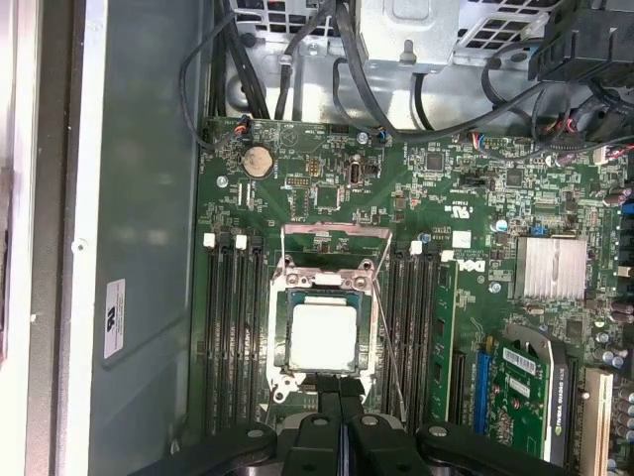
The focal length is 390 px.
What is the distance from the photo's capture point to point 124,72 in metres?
0.155

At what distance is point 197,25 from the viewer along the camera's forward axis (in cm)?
25.8

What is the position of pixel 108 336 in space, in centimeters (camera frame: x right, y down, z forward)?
(-8.3, 3.7, 15.7)

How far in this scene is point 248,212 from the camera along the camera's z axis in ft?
0.898

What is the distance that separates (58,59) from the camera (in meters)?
0.119

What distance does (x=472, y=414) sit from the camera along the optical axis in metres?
0.283

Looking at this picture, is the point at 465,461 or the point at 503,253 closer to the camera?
the point at 465,461

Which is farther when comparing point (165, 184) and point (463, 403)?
point (463, 403)

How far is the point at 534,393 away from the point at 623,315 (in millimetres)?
118

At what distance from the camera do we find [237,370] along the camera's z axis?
0.274 meters

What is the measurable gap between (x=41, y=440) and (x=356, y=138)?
0.236 metres

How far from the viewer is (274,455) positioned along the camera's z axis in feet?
0.336

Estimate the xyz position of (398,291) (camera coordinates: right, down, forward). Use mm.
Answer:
(59, 33, 277)

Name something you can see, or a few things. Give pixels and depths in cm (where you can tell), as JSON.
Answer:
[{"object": "thin wire lever", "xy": [385, 324]}, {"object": "dark metal-framed socket", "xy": [280, 309], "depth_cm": 27.5}, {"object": "green motherboard", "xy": [416, 199], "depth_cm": 27.9}, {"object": "cpu", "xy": [321, 334], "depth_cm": 27.0}]

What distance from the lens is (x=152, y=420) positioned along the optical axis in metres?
0.215

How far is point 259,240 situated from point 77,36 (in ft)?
0.512

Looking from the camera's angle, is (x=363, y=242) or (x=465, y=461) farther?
(x=363, y=242)

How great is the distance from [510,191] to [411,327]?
121 mm
